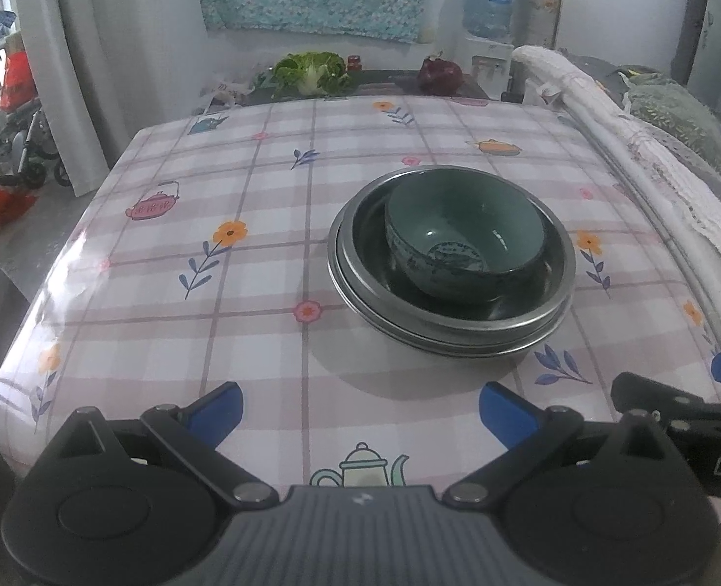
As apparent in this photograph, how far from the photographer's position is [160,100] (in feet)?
4.61

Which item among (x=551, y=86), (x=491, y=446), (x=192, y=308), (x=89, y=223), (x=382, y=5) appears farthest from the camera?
(x=382, y=5)

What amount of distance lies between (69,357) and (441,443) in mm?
317

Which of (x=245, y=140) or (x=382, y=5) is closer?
(x=245, y=140)

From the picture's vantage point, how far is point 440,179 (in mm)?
278

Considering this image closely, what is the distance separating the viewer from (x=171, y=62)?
54.83 inches

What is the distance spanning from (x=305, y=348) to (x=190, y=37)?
6.861 ft

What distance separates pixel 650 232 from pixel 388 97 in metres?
0.46

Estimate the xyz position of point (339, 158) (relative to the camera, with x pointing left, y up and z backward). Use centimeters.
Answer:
(2.5, 16.3, -42.3)

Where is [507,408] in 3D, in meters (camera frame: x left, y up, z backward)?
(-0.052, -0.041, -0.118)

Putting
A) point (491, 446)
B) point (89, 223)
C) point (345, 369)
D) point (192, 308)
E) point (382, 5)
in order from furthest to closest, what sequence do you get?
point (382, 5)
point (89, 223)
point (192, 308)
point (345, 369)
point (491, 446)

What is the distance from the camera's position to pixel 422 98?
55.8 centimetres

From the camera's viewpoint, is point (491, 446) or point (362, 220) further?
point (362, 220)

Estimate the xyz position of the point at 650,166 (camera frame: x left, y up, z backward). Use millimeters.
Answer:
(-426, 190, -389)

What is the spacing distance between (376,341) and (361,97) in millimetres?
473

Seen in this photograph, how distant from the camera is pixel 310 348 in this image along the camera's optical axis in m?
0.26

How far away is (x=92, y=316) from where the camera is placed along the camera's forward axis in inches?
10.97

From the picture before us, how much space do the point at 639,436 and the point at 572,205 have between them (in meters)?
0.37

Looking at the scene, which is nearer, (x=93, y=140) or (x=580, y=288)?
(x=580, y=288)

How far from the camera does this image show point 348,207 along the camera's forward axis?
26.7cm

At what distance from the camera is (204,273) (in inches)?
12.13

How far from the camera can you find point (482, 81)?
5.590ft

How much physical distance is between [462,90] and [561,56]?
298mm
